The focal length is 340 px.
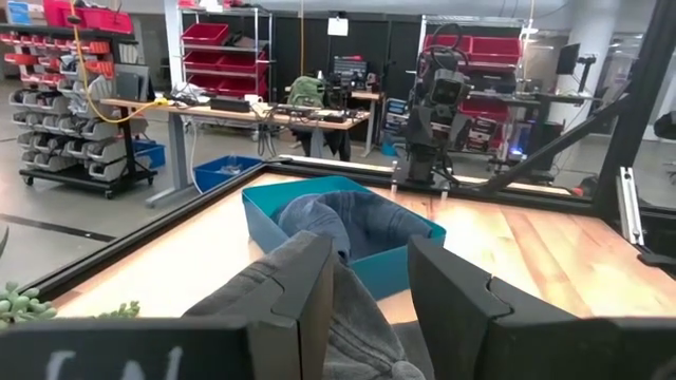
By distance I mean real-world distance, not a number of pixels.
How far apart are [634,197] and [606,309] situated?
0.33m

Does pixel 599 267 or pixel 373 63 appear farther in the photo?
pixel 373 63

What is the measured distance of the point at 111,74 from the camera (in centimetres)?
288.2

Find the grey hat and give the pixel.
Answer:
[359,327]

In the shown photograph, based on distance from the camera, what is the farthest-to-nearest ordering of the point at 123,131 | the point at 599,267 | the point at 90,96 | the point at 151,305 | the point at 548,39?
the point at 548,39, the point at 123,131, the point at 90,96, the point at 599,267, the point at 151,305

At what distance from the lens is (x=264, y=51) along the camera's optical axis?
17.519 ft

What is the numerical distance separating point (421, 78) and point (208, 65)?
5.62m

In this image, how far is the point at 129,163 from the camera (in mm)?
3284

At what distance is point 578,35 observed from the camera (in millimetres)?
3677

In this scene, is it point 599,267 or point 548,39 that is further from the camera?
point 548,39

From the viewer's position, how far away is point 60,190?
3.21 metres

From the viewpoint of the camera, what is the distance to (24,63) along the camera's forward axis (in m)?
3.00

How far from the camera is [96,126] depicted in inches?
115.40

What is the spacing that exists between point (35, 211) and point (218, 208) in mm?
3113

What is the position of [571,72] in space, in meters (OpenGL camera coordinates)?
(2.414, 1.266, -3.539)

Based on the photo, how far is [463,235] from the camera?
59.2cm

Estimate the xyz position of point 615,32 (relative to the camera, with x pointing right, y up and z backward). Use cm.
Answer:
(281.7, 165.7, -347.7)

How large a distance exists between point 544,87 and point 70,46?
179.92 inches
